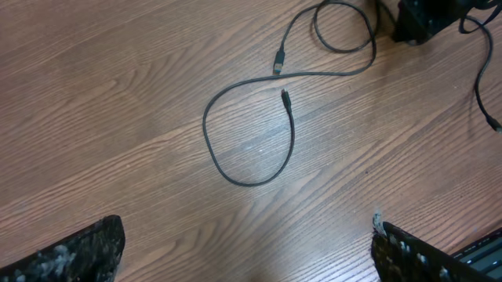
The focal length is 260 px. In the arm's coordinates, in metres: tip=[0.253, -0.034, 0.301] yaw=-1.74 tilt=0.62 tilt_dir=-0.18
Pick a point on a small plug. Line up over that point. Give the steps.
Small plug: pixel (279, 56)
Spot straight below the gripper: (248, 195)
Offset right in the picture ≈ 0.049 m
Offset up in the picture ≈ 0.231 m
Picture right, in the arm's axes = (cos(yaw), sin(yaw)) = (cos(-1.74), sin(-1.74)) = (-0.168, -0.986)
Picture up, in the arm's axes = (-sin(yaw), cos(yaw)) = (0.986, -0.168)
Move = offset right × picture right + offset up × picture up = 0.049 × (-0.168, -0.986) + 0.231 × (0.986, -0.168) = (0.220, -0.087) m
Target = tip + move = (0.253, -0.034) + (0.220, -0.087) = (0.473, -0.121) m
Distance to move = √(0.220² + (-0.087)²) = 0.237 m
Lined up to begin with (within 0.02 m)? 0.237 ≥ 0.02, so no
